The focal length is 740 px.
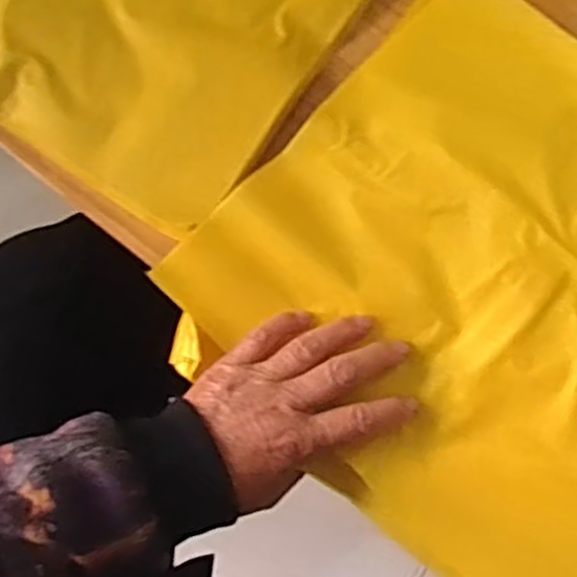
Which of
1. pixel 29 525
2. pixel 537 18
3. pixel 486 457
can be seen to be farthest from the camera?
pixel 537 18

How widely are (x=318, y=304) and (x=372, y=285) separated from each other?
35mm

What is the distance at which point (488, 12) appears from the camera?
45.8 centimetres

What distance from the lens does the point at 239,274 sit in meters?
0.442

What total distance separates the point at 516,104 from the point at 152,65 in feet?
0.751

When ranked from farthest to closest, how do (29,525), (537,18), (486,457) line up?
(537,18) → (486,457) → (29,525)

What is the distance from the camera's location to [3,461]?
14.54 inches

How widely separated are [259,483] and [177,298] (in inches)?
4.61

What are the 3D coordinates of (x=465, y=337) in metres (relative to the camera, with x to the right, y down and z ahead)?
(0.104, 0.029, 0.432)

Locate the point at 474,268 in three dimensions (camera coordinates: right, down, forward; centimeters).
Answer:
(11.1, -1.2, 43.8)

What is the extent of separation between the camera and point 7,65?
18.76 inches

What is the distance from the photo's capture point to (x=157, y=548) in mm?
373

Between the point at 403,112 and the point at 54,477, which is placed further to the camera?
the point at 403,112

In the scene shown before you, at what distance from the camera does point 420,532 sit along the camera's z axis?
40.9cm

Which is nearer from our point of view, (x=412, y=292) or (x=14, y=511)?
(x=14, y=511)

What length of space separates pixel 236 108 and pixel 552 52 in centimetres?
19.7

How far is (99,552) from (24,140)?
265 mm

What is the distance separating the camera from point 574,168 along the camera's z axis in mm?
440

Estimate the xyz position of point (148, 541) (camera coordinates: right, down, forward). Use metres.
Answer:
(-0.067, 0.123, 0.364)

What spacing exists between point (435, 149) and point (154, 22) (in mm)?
199

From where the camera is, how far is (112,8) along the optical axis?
0.489 m

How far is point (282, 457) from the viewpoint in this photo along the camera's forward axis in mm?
396
